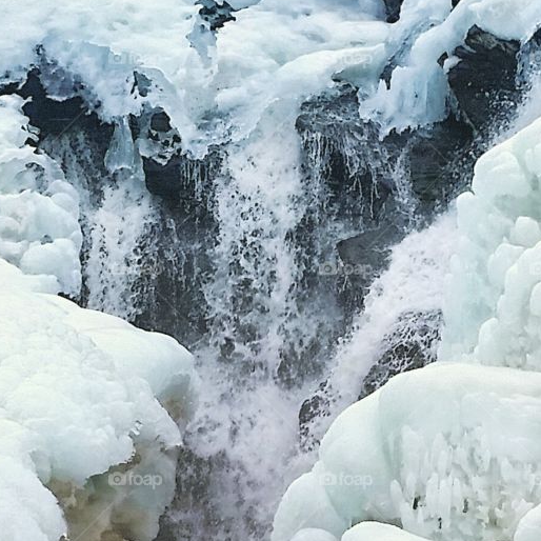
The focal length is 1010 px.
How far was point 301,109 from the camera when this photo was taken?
9874mm

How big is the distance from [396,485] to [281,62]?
7.36 meters

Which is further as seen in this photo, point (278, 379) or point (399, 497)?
point (278, 379)

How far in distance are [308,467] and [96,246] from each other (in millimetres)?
3221

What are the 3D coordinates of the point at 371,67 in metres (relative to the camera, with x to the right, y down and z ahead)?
(1.00, -2.02, 10.00)

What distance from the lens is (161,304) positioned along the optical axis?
382 inches

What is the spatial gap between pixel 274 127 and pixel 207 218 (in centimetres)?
110

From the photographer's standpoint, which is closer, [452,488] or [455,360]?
[452,488]

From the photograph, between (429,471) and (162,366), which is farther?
(162,366)

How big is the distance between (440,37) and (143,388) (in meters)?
5.18

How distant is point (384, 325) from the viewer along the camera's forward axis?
8.39 m

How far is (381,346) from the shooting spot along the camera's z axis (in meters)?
8.31

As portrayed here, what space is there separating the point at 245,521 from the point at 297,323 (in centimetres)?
192

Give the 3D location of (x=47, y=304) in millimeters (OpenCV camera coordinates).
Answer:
(-1283, 197, 5916)

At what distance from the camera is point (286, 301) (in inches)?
368

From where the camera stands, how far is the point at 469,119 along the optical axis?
9.04 m

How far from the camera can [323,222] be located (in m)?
9.51

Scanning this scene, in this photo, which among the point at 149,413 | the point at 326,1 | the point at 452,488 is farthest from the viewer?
the point at 326,1

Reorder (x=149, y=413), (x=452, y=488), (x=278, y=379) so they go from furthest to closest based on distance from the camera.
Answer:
(x=278, y=379), (x=149, y=413), (x=452, y=488)

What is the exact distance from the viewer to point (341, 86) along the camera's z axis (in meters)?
9.93

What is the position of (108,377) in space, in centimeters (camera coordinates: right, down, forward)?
(-86, 57, 546)

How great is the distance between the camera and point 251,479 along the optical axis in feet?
27.6

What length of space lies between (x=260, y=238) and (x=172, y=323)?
3.81ft
